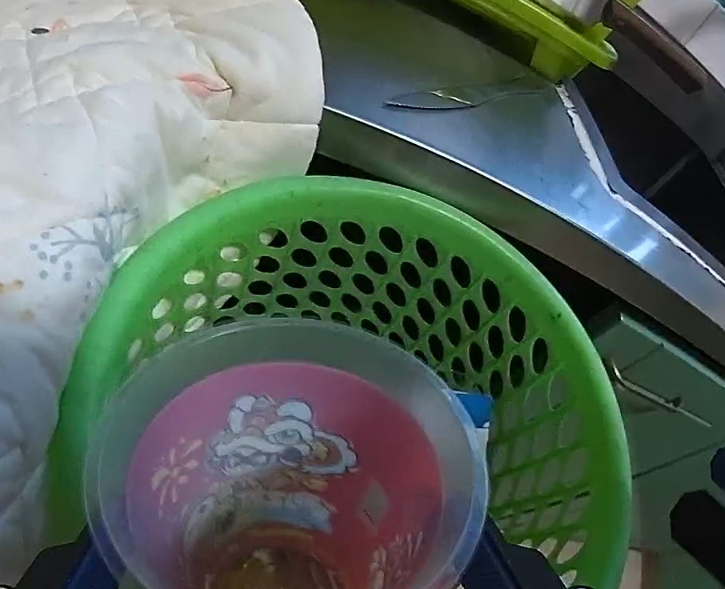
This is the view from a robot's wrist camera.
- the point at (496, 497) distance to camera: 11.5 in
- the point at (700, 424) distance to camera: 17.9 in
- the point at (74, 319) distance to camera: 5.2 in
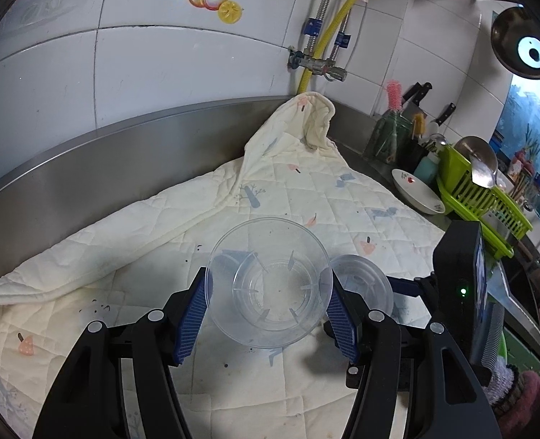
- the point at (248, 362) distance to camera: 6.1 in
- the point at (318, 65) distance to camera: 13.5 in
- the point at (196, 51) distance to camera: 7.9 in
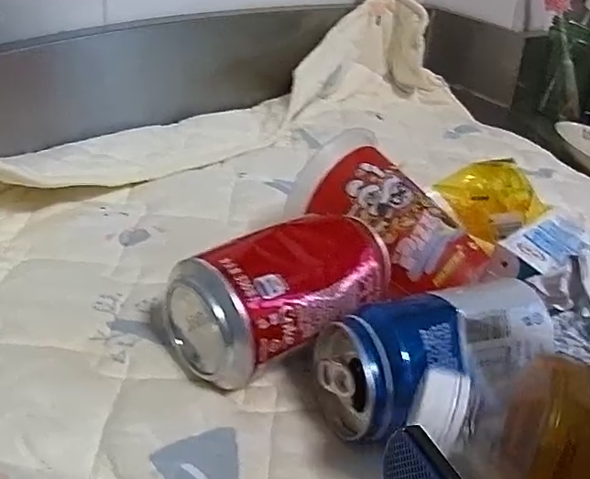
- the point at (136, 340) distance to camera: 11.2 in
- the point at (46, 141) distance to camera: 16.0 in
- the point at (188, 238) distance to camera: 14.7 in
